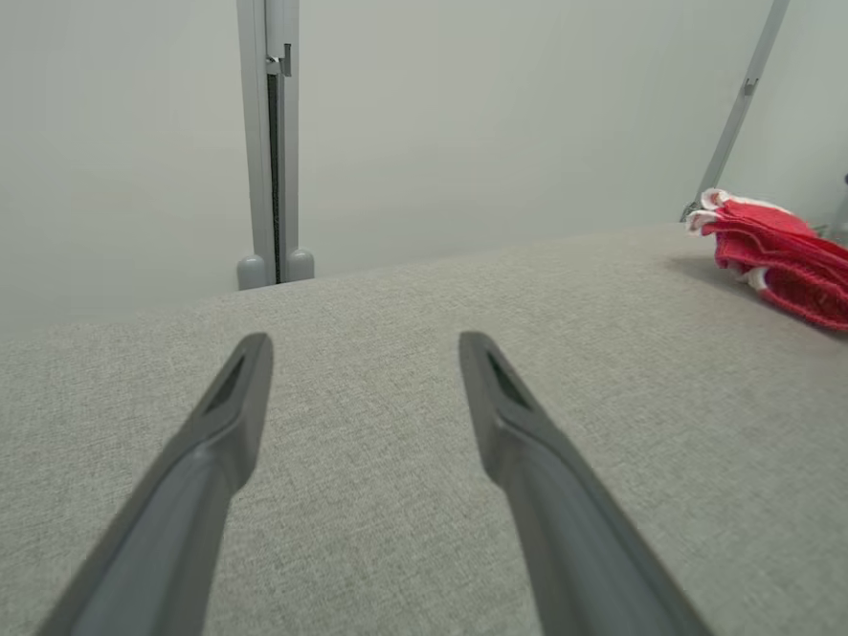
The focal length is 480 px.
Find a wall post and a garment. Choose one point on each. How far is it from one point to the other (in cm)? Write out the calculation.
Wall post: at (272, 140), depth ≈ 60.8 cm
Garment: at (817, 274), depth ≈ 31.7 cm
Difference in the image plane ≈ 47.3 cm
Depth difference = 60.8 - 31.7 = 29.1 cm
Distance = sqrt(difference in the image plane^2 + depth difference^2) = sqrt(47.3^2 + 29.1^2) = 55.5 cm
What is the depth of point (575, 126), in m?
0.804
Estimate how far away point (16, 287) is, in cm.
52.8
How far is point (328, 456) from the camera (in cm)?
19.1
